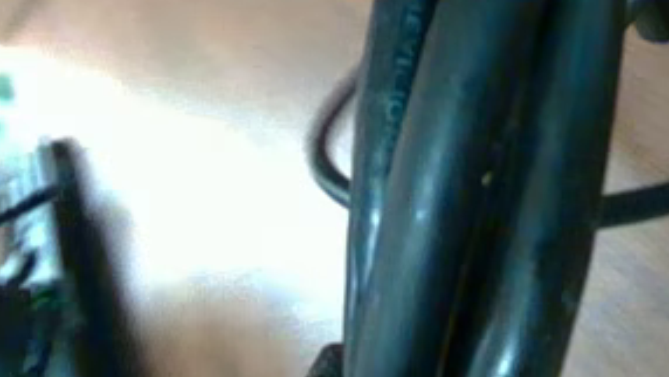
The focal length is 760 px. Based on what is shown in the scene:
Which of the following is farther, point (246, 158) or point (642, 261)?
point (246, 158)

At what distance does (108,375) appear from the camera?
39.7 cm

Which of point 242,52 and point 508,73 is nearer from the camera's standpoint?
point 508,73

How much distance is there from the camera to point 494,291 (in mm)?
61

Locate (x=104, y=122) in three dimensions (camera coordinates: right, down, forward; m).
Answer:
(-0.160, -0.047, 0.548)

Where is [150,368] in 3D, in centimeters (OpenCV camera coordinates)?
(-8.8, 8.7, 38.9)

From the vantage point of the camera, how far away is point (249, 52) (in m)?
0.399

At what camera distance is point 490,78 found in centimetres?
5.7

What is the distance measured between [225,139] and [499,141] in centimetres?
34.2

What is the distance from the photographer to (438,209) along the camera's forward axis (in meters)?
0.059

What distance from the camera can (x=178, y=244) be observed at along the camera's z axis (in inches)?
15.80

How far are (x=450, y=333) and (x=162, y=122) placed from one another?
1.377 feet

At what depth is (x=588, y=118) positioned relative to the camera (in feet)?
0.191

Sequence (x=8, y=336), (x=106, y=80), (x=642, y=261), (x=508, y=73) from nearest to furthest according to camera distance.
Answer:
(x=508, y=73), (x=642, y=261), (x=8, y=336), (x=106, y=80)

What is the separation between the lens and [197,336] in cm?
36.0

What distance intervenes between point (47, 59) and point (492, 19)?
73.0 cm

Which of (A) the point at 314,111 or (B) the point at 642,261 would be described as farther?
(A) the point at 314,111

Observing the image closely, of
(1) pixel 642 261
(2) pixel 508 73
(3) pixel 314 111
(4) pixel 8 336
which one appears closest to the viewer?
(2) pixel 508 73

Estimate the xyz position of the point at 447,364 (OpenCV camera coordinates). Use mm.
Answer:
(9, 14, 63)

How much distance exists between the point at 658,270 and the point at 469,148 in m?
0.148

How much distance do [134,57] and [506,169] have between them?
50.6 centimetres

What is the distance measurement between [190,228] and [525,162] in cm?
34.9

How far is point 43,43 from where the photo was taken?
75.1 centimetres
